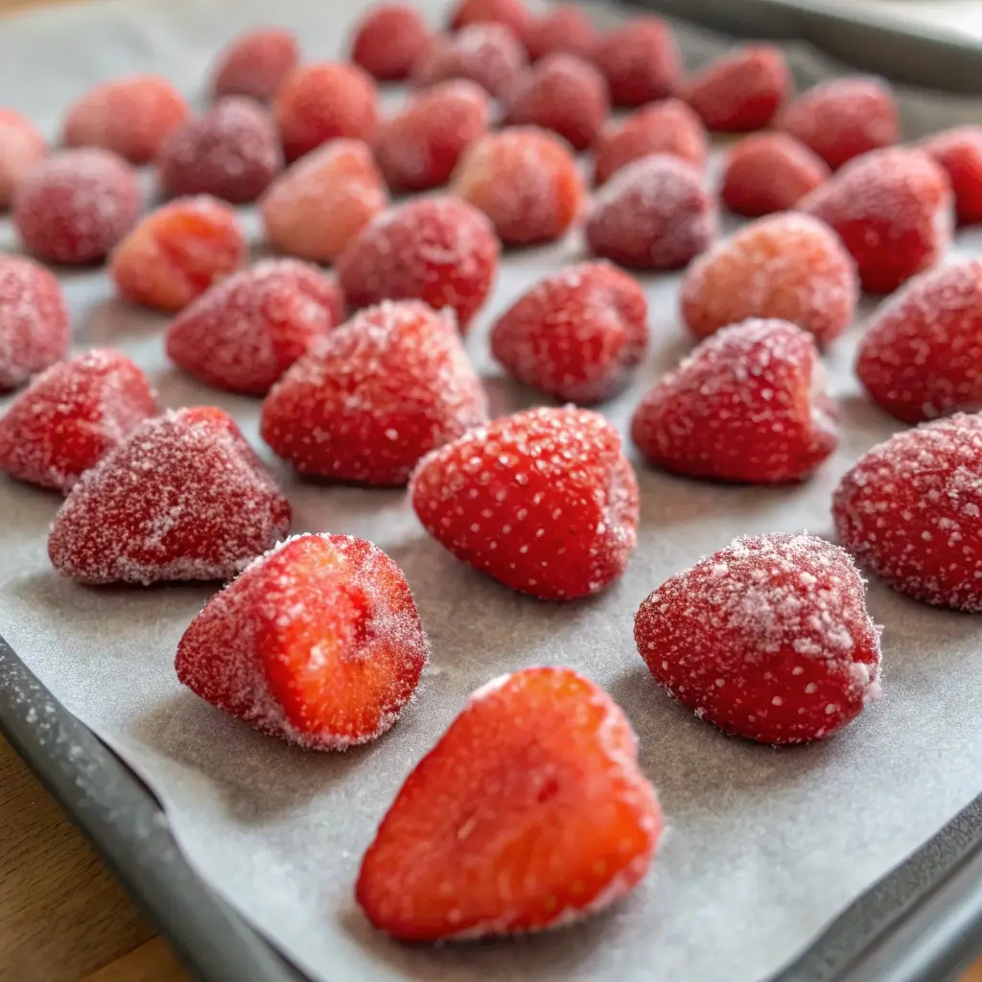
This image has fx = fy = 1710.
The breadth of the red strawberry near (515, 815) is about 1.3 inches.
